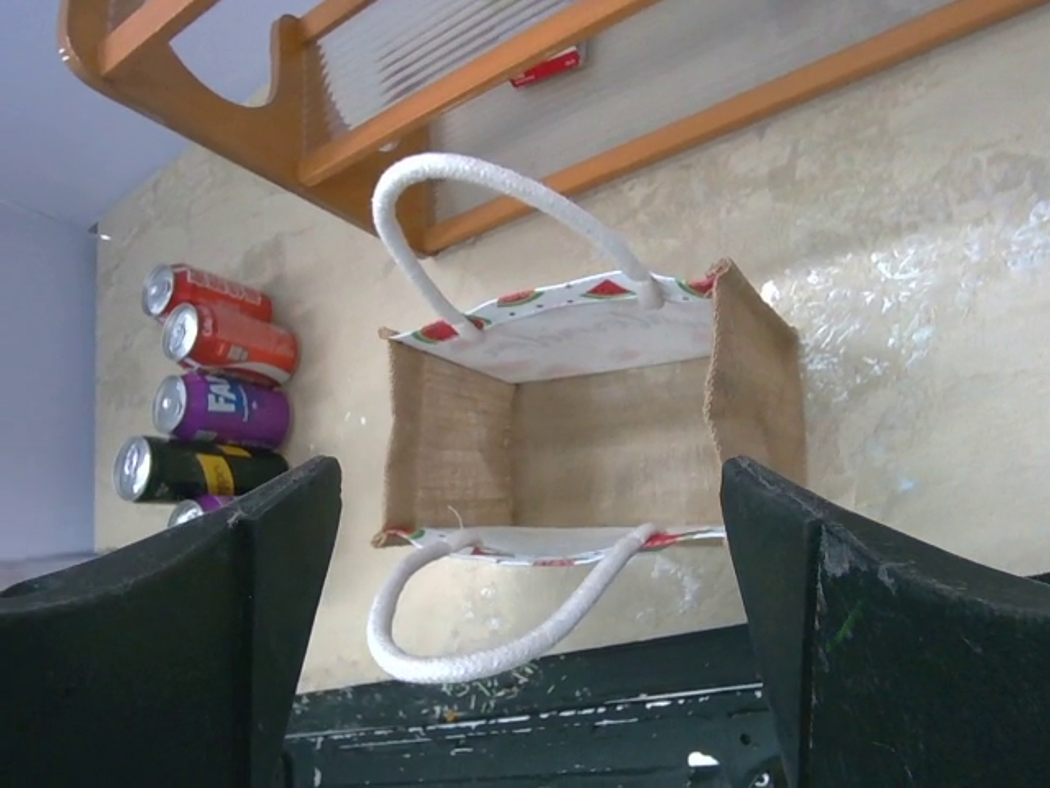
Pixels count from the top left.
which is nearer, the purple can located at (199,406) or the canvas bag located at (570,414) canvas bag
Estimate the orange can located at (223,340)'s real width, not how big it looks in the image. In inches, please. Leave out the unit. 2.3
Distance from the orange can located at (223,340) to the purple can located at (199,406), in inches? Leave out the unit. 2.6
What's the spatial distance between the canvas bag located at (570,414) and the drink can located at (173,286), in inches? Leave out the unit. 15.8
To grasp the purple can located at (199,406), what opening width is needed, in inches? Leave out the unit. 2.3
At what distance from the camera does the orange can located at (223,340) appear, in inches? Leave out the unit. 23.3
